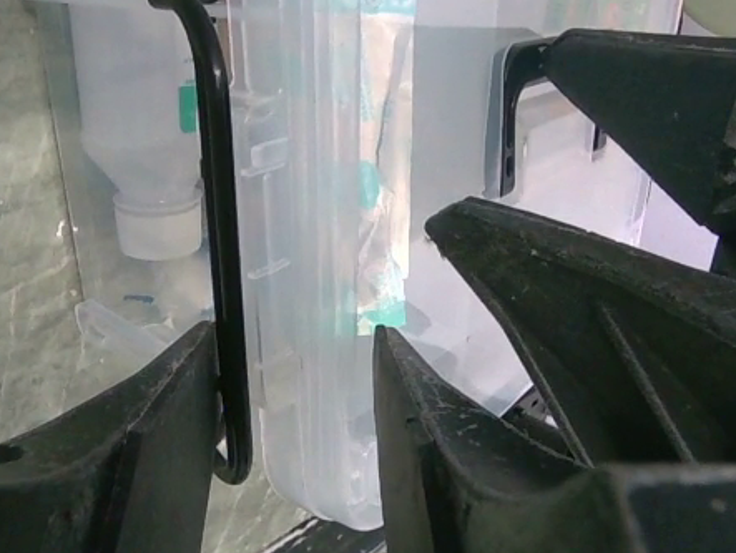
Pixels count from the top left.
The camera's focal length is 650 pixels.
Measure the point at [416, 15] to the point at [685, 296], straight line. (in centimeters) 7.7 centimeters.
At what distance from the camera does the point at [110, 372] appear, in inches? 10.1 inches.
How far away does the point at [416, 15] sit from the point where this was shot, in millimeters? 137 millimeters.
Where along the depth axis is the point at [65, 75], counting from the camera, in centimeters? 20.8 centimeters.
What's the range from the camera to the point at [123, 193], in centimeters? 23.2 centimeters.
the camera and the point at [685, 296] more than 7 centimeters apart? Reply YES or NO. YES.
